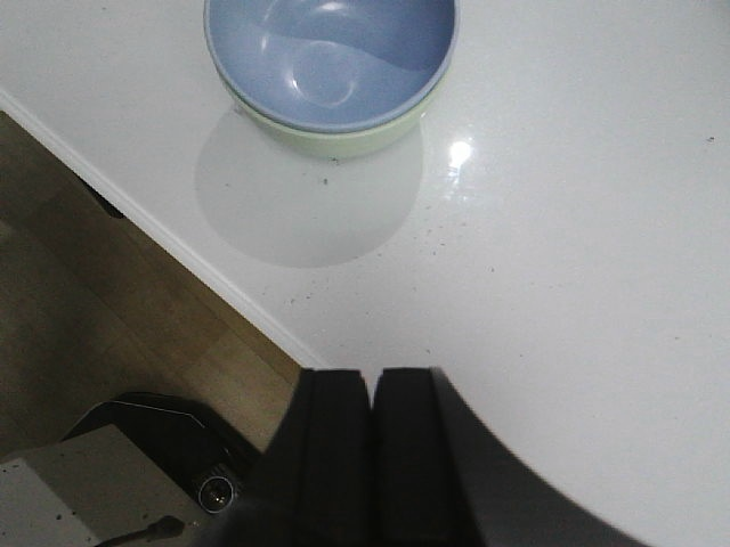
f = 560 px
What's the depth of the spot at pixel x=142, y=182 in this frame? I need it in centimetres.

35

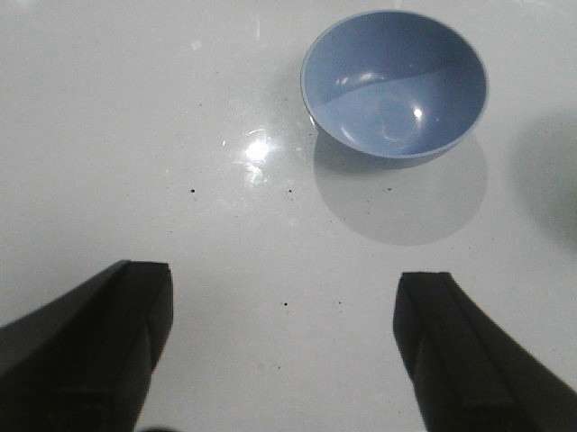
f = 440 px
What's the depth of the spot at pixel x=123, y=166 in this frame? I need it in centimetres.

37

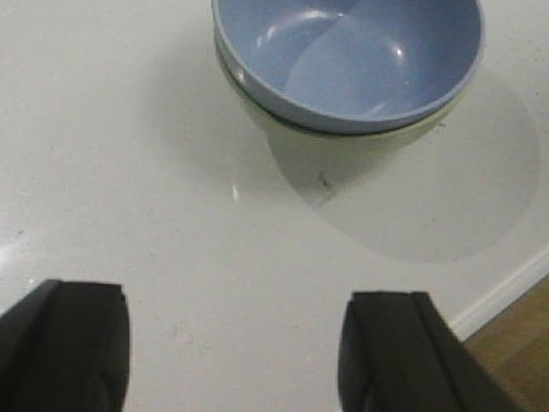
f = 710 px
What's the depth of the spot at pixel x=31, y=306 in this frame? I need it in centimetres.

10

